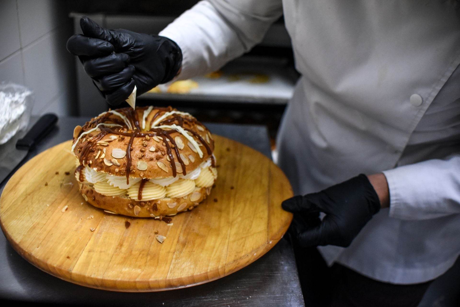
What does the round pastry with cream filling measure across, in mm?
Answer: The width of the round pastry with cream filling is 195 millimeters.
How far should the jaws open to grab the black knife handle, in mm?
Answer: The physical width of the black knife handle comes out to 26 millimeters.
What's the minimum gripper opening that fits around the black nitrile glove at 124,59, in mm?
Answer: To grasp the black nitrile glove at 124,59, the gripper must open about 102 millimeters.
